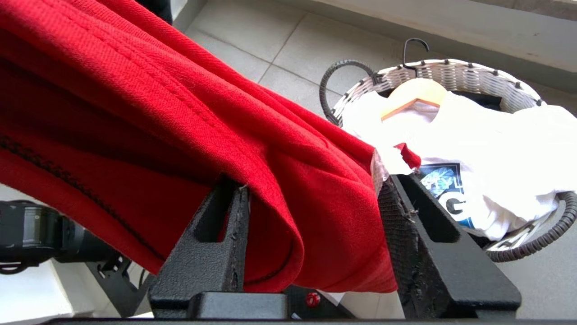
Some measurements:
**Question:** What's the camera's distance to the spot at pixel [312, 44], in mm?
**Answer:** 1061

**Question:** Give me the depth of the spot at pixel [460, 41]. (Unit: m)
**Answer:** 0.760

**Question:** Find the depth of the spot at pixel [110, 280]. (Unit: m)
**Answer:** 0.516

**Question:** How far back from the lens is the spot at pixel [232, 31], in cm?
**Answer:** 128.8

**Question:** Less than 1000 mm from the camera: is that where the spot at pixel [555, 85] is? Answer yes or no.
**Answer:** Yes

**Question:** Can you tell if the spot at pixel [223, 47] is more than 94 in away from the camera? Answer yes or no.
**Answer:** No

